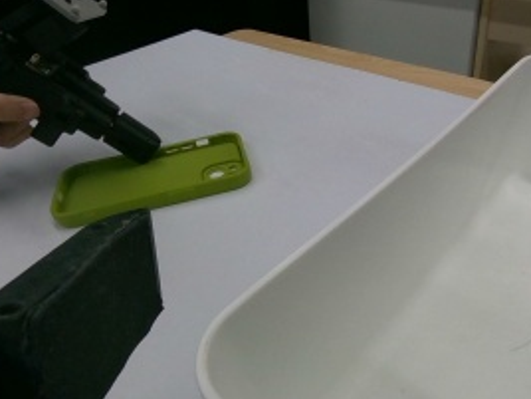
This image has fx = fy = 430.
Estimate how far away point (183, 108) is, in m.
0.472
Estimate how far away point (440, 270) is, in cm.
25.1
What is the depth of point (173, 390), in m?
0.207
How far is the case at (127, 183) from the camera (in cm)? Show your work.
Physical size ~ 15.2 cm
Edge pixels: (53, 201), (246, 155)
Apparent size = sqrt((246 - 53)**2 + (201 - 155)**2) = 198 px
Depth = focal length * physical size / apparent size = 430 * 15.2 / 198 = 33.0 cm
